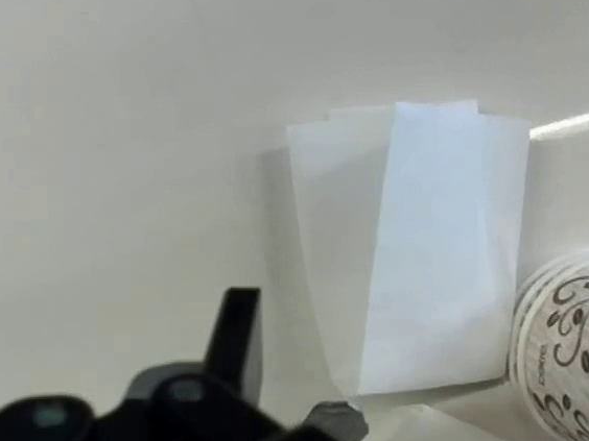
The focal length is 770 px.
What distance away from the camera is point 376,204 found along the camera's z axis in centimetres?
31.7

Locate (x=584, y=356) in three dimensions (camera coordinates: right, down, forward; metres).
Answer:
(0.109, 0.051, 0.285)

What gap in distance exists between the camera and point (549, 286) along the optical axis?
0.324 metres

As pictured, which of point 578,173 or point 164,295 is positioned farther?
point 578,173

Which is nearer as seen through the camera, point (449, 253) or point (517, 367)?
point (449, 253)

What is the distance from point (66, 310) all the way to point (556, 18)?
244mm

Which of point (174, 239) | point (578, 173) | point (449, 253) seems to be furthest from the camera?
point (578, 173)

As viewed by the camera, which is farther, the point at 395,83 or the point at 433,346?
the point at 395,83

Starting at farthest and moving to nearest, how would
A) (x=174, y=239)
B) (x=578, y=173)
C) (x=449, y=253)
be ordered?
1. (x=578, y=173)
2. (x=174, y=239)
3. (x=449, y=253)

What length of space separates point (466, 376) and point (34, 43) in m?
0.220

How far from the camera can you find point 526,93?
13.22 inches

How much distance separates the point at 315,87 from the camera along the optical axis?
32.3 cm

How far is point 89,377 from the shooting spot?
12.55 inches

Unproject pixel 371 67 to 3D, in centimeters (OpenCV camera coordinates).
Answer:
(3.3, -6.5, 32.5)

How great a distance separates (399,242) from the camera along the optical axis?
11.26 inches

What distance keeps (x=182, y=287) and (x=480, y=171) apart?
0.431 feet

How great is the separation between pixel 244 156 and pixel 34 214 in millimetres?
87

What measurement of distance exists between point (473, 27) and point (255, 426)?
0.266 meters

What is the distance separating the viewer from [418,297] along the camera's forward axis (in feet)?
0.962

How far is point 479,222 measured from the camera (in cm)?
30.6

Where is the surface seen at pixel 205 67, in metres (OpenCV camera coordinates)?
(-0.036, -0.063, 0.316)

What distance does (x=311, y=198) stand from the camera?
0.319 meters

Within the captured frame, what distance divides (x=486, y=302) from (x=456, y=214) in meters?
0.042
